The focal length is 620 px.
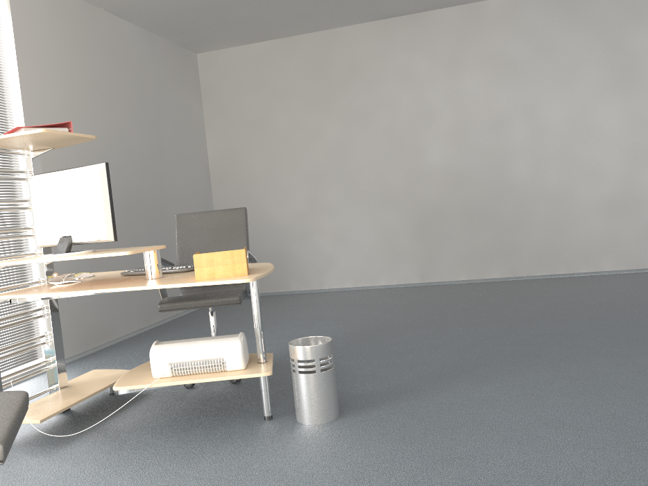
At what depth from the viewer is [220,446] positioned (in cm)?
270

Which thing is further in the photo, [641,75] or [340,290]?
[340,290]

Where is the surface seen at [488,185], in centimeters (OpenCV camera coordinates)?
(178, -62, 667)

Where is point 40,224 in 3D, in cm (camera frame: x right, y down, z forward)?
(-141, -9, 304)

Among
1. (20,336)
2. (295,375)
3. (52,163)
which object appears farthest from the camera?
(52,163)

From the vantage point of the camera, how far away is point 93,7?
213 inches

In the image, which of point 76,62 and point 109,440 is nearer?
point 109,440

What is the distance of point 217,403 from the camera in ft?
10.9

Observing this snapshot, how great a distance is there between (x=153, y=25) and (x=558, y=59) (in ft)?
13.7

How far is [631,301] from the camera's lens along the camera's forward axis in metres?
4.94

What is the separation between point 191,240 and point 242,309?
2.53m

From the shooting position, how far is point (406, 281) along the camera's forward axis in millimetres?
6987

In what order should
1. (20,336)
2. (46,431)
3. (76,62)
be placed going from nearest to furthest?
(46,431), (20,336), (76,62)

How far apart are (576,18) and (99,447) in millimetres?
5981

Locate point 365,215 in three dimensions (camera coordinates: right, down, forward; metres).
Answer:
(0.47, -0.32, 7.04)

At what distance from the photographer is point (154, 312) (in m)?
6.00

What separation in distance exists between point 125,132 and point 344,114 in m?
2.48

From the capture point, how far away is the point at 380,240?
23.0 feet

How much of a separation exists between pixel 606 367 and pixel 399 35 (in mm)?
4608

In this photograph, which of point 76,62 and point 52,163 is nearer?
point 52,163

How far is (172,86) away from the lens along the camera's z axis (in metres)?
6.73

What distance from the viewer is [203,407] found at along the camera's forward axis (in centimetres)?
327

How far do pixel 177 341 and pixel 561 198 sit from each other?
4892 millimetres
